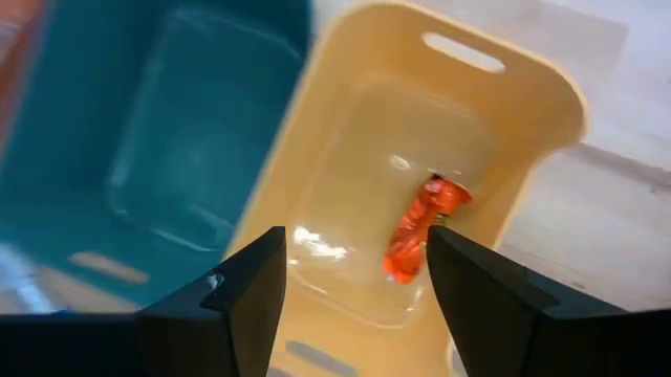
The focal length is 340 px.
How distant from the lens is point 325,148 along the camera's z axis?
249 millimetres

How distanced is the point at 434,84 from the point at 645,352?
0.691 ft

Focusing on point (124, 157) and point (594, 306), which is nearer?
point (594, 306)

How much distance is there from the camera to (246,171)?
259 mm

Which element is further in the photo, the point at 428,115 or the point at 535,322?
the point at 428,115

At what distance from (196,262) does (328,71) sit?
0.162 metres

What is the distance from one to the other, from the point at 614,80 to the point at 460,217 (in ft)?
0.492

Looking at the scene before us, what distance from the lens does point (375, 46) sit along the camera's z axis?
0.207 m

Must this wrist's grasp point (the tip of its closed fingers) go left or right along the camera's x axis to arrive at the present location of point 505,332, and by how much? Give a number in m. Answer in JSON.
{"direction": "right", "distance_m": 0.024}

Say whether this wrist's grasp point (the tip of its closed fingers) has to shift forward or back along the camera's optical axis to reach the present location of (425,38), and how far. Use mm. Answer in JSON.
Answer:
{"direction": "forward", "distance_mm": 82}

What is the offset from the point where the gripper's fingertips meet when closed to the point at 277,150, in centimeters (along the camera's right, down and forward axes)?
(-4.0, -3.8, 6.8)

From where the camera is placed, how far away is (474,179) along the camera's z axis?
0.241 m

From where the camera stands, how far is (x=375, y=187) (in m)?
0.252

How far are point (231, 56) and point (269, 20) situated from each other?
4.2 centimetres

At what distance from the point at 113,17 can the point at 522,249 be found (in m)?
0.325

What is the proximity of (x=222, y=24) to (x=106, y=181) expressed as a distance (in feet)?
0.492

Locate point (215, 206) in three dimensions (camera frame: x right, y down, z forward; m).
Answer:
(-0.091, 0.015, 0.261)

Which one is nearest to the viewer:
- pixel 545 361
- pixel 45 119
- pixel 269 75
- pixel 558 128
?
pixel 545 361

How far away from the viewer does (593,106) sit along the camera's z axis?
0.243 m

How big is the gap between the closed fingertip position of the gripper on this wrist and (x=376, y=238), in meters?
0.146

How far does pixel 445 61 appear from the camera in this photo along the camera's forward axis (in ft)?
0.662

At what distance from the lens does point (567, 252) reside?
0.810ft

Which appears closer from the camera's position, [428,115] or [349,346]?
[349,346]

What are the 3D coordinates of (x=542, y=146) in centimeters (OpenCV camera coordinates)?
(12.0, -2.4, 19.5)

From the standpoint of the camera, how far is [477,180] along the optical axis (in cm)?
24.0

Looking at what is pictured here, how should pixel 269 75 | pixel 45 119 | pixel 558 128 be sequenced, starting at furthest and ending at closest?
pixel 269 75 > pixel 45 119 > pixel 558 128

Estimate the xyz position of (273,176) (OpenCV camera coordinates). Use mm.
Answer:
(-33, -6, 183)
